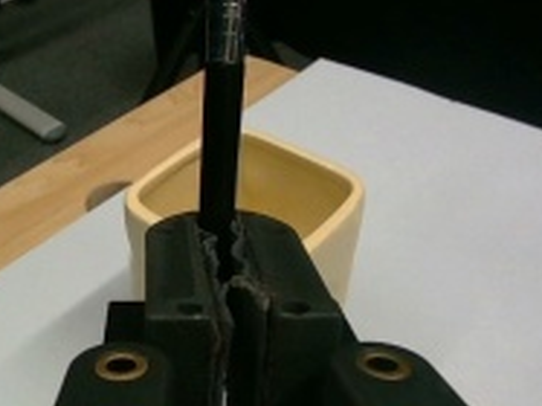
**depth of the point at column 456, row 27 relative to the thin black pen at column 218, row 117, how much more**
My estimate is 0.919 m.

